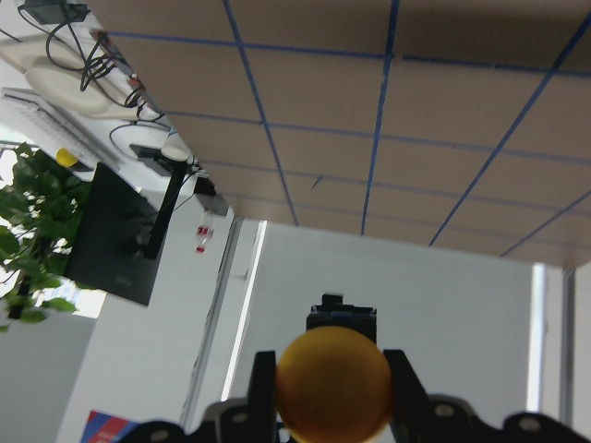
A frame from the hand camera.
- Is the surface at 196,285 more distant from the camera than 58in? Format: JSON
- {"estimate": true}
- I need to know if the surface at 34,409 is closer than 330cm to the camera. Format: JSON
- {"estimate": true}
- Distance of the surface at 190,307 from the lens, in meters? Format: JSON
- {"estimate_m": 2.569}
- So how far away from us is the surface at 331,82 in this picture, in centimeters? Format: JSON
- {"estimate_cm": 75.2}
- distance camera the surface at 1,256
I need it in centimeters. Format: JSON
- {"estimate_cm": 257.1}
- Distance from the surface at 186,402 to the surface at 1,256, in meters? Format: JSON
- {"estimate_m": 1.881}
